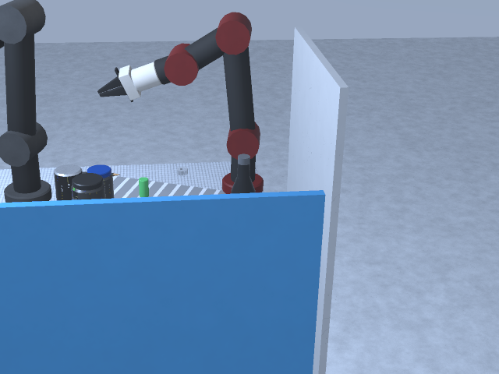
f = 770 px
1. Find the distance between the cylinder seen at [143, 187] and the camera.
2.16 m
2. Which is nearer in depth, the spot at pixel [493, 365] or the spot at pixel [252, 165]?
The spot at pixel [252, 165]
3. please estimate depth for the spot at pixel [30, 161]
2.07 m
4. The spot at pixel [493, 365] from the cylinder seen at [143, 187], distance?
1.40 m
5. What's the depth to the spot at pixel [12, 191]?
2.12 m
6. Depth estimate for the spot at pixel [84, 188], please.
1.89 m
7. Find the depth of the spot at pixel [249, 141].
2.11 m
